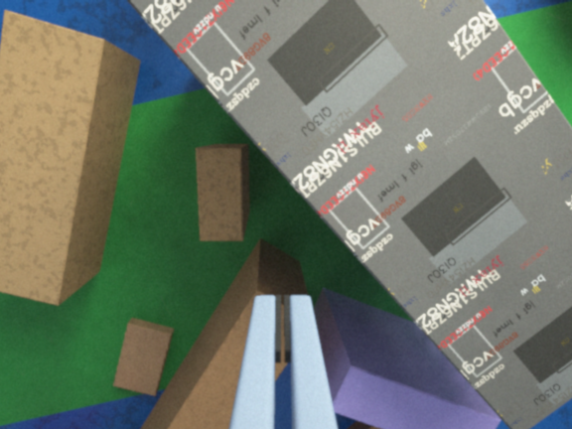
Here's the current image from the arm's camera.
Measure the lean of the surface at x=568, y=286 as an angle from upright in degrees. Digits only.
90
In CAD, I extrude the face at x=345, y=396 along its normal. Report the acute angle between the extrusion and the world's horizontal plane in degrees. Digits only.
89
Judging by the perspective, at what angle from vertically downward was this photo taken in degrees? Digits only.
11
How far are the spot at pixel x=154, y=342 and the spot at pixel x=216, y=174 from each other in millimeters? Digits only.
166
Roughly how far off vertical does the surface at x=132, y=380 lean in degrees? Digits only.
90
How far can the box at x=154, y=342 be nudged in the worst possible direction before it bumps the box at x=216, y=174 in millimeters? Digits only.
99
